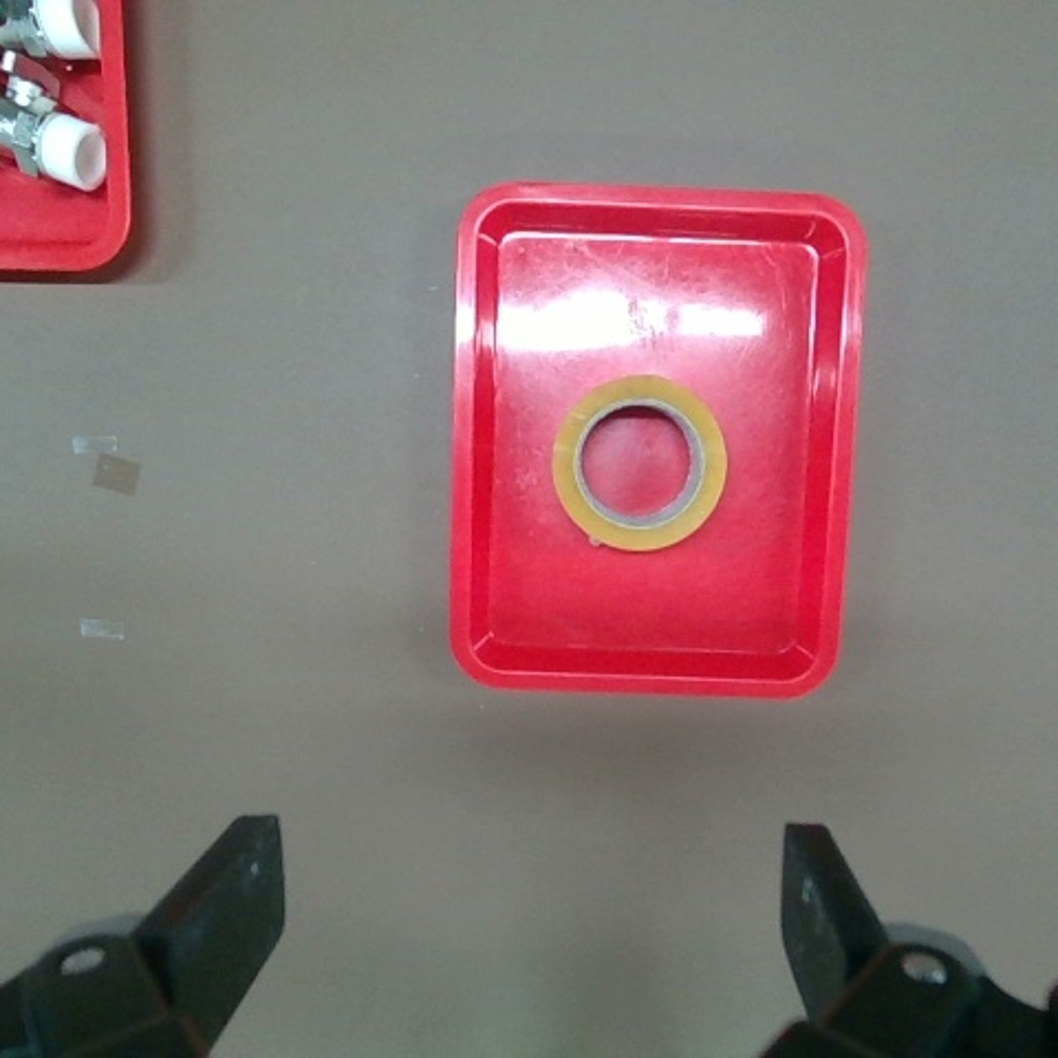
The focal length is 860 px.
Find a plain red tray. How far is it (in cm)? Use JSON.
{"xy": [719, 292], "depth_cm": 57.9}
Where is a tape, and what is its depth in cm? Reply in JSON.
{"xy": [657, 530], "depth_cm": 55.7}
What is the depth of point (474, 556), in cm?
57.5
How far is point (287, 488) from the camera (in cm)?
59.6
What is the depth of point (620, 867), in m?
0.628
